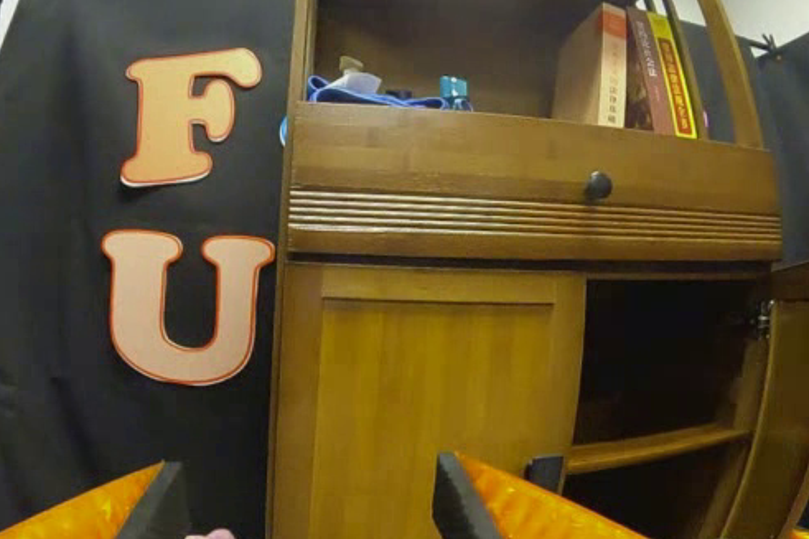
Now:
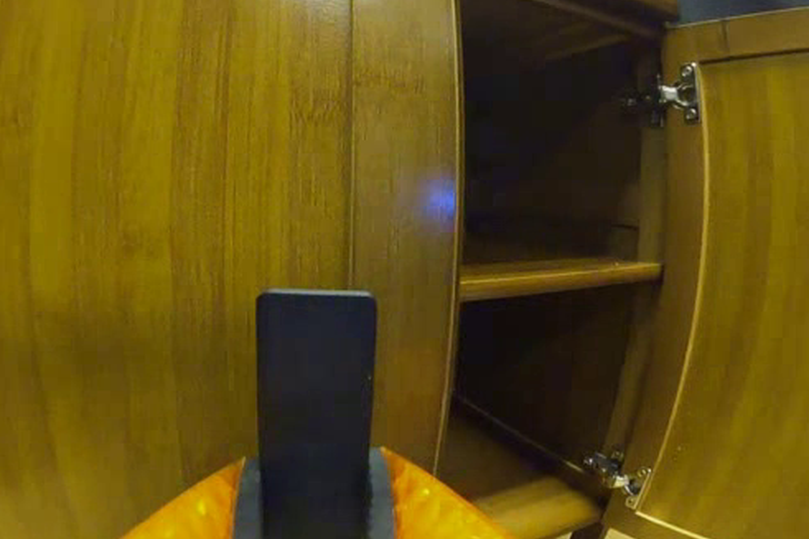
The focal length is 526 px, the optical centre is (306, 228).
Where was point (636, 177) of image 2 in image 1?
[737, 375]
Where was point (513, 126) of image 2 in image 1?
[663, 318]
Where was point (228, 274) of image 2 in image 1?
hidden
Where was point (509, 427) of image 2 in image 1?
hidden
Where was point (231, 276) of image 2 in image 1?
hidden
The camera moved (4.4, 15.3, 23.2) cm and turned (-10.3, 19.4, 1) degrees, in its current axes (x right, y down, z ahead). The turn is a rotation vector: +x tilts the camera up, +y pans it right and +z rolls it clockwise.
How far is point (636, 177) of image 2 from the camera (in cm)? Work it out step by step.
Match in image 1: (737, 375)
Lens distortion: too large to triangulate
Depth by eye ≈ 41.8 cm
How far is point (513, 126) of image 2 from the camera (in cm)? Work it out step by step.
Match in image 1: (663, 318)
Lens distortion: too large to triangulate
Depth by eye ≈ 59.0 cm
